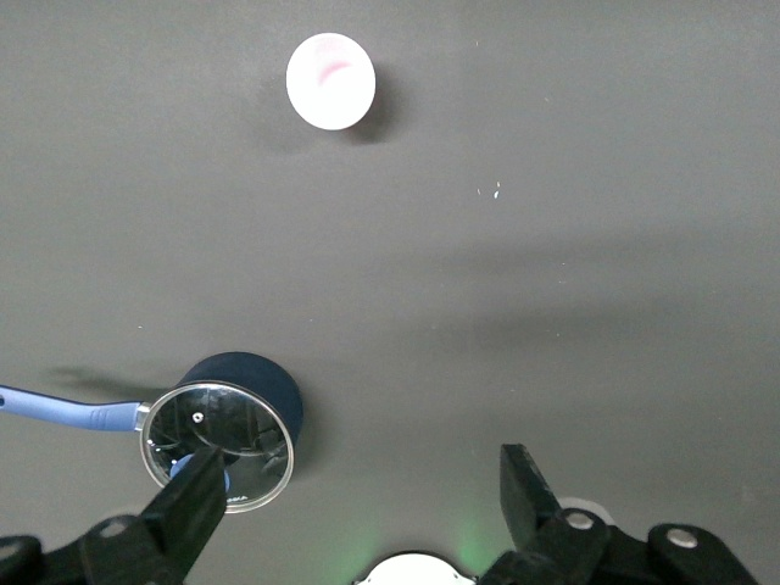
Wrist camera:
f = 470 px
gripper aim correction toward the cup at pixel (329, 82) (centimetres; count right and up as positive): (-5.5, 25.1)
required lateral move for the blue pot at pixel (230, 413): left
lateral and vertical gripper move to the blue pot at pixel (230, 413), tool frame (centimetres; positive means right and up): (-17.3, -10.0)
